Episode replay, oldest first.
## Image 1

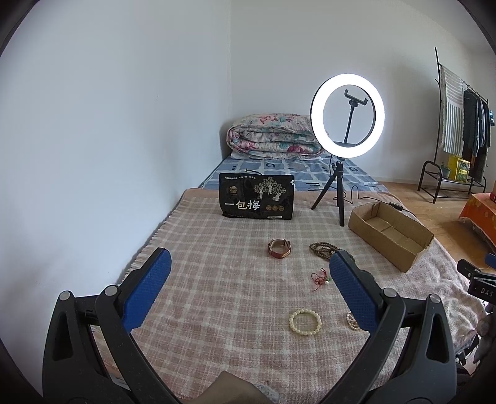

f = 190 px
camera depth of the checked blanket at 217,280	39 cm.
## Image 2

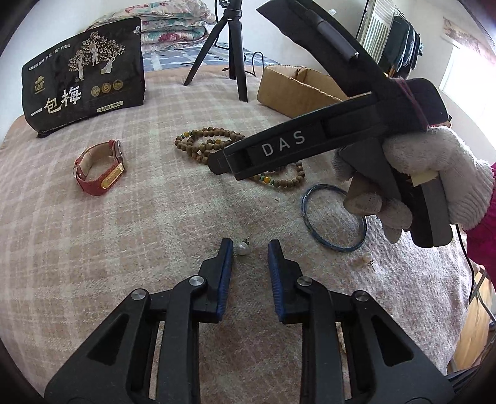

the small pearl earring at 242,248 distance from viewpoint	12 cm.
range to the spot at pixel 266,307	10 cm.
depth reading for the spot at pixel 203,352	8 cm.
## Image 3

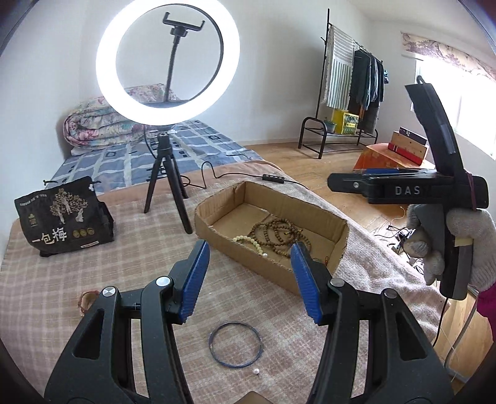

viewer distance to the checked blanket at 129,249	31 cm.
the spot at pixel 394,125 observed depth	211 cm.
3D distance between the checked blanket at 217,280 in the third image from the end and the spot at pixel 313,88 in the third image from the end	177 cm.
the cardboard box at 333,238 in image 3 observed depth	37 cm.
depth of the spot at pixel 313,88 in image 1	152 cm.
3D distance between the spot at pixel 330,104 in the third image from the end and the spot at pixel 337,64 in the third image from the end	43 cm.
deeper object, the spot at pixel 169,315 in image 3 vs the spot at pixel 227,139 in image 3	The spot at pixel 227,139 in image 3.
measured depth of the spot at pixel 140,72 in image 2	21 cm.
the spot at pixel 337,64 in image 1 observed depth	137 cm.
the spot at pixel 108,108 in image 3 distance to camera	75 cm.
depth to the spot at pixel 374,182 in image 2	11 cm.
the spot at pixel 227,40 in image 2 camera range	119 cm.
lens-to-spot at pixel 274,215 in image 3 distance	44 cm.
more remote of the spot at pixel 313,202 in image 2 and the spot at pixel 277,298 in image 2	The spot at pixel 313,202 in image 2.
